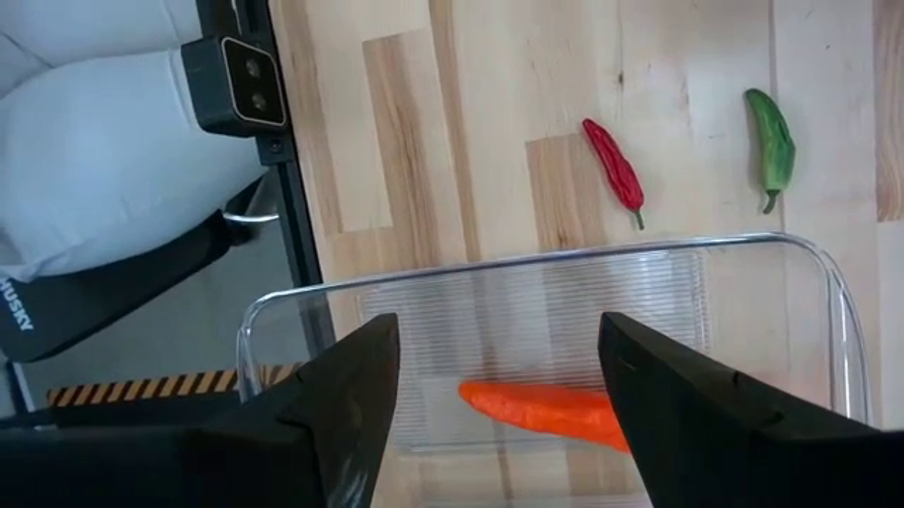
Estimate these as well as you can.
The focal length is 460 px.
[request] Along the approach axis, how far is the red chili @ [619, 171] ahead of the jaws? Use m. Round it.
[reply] Approximately 0.15 m.
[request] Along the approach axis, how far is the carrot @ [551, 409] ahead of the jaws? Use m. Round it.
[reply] Approximately 0.13 m.
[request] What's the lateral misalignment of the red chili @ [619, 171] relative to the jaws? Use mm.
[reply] 77 mm to the right.
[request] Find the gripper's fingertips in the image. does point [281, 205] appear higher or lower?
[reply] Higher.
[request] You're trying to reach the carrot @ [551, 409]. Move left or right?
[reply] Right.
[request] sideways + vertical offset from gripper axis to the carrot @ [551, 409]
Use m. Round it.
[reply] 0.05 m to the right / 0.13 m down.
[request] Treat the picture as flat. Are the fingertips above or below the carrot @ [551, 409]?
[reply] Above.
